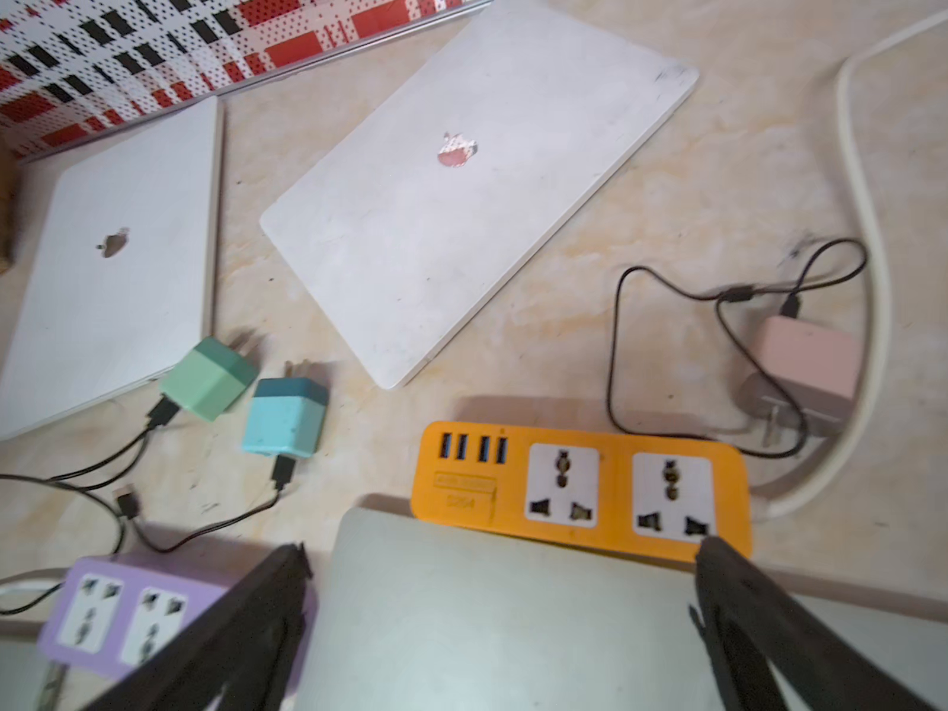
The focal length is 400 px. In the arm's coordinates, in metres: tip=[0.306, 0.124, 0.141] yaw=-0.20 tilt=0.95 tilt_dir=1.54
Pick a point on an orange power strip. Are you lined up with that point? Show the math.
Orange power strip: pixel (639, 495)
Where the gripper would land if lowered vertically: (551, 571)
Gap right in the image ~ 0.044 m
Gap up in the image ~ 0.030 m
Image right, in the arm's axes = (cos(yaw), sin(yaw)) = (cos(-0.20), sin(-0.20)) = (0.980, -0.199)
Image up, in the arm's axes = (-sin(yaw), cos(yaw)) = (0.199, 0.980)
Move = gap right * image right + gap up * image up = 0.044 * (0.980, -0.199) + 0.030 * (0.199, 0.980) = (0.049, 0.021) m
Goal = tip + move = (0.306, 0.124) + (0.049, 0.021) = (0.355, 0.145) m
Distance to move = sqrt(0.049**2 + 0.021**2) = 0.053 m
Lined up (within 0.02 m)? 0.053 >= 0.02, so no
